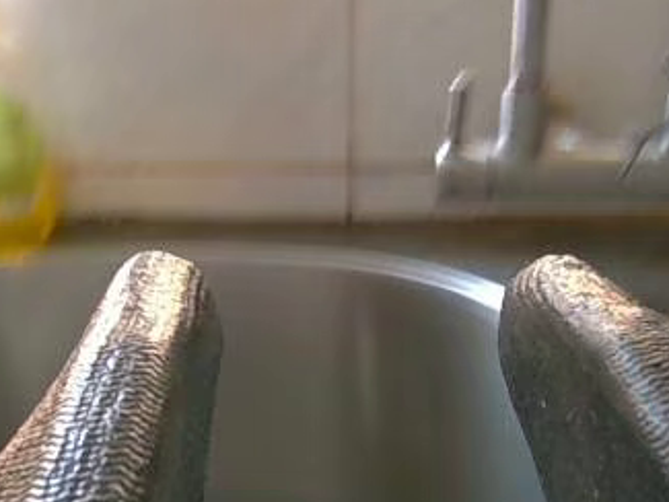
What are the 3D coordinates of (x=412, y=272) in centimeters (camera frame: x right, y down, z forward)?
(4.2, 1.1, 45.3)

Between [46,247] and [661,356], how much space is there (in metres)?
0.454

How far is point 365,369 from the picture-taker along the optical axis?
0.468m

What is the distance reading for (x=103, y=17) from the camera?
1.595 ft

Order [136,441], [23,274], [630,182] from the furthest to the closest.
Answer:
[23,274]
[630,182]
[136,441]

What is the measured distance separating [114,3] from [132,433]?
0.463 metres

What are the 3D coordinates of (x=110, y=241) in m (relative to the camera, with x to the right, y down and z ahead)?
(-0.135, -0.006, 0.494)

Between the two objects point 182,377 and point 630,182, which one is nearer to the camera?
point 182,377

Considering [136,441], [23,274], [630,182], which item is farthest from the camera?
[23,274]

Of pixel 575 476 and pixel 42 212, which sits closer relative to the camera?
pixel 575 476

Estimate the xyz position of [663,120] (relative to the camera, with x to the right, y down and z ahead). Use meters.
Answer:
(0.158, -0.063, 0.405)

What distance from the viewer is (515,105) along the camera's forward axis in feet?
1.311

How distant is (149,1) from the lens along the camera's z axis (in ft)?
1.582

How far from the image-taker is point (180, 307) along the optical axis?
0.084m

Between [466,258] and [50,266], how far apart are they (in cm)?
23.8

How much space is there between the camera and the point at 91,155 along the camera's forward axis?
516mm

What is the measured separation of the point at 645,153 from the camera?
0.404m

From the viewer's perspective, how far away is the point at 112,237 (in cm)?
49.7

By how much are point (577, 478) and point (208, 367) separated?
0.039m

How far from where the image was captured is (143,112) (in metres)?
0.505

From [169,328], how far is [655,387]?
0.043 m

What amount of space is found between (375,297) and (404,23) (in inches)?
6.37

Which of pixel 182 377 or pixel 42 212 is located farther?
pixel 42 212
